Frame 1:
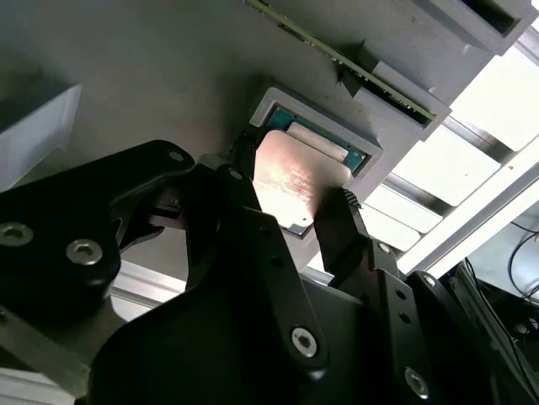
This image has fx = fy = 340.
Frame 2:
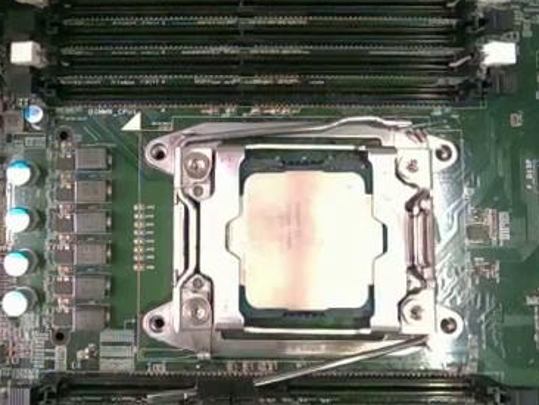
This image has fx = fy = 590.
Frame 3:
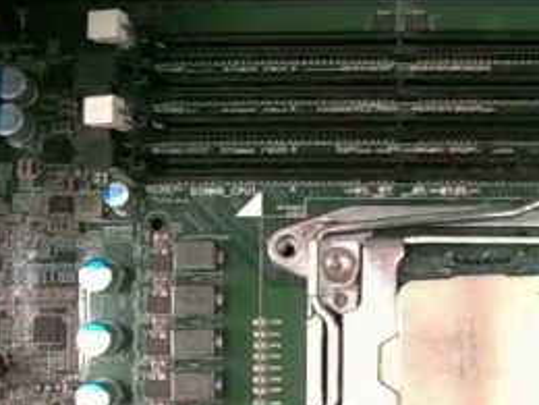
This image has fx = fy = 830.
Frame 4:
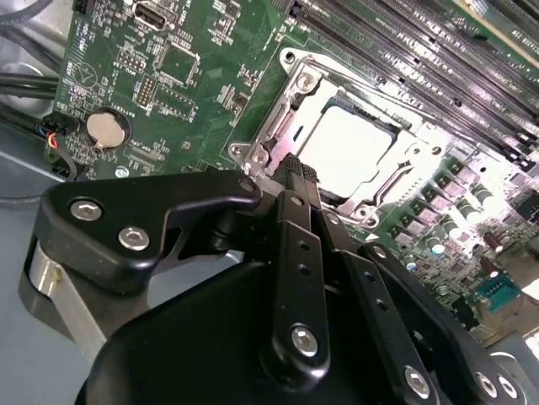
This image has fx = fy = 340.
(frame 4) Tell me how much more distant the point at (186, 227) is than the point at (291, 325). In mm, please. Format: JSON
{"result_mm": 31}
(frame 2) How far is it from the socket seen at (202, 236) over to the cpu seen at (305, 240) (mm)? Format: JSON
{"result_mm": 32}
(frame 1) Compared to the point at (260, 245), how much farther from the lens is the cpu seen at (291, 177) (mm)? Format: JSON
{"result_mm": 65}
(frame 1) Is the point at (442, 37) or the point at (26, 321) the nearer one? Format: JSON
{"result": "point at (26, 321)"}
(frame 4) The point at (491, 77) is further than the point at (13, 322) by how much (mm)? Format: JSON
{"result_mm": 31}
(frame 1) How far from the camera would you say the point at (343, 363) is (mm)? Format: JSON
{"result_mm": 69}
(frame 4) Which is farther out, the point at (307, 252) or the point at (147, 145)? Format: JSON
{"result": "point at (147, 145)"}
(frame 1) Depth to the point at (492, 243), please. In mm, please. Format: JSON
{"result_mm": 1163}
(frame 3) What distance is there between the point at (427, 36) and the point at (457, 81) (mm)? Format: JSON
{"result_mm": 13}
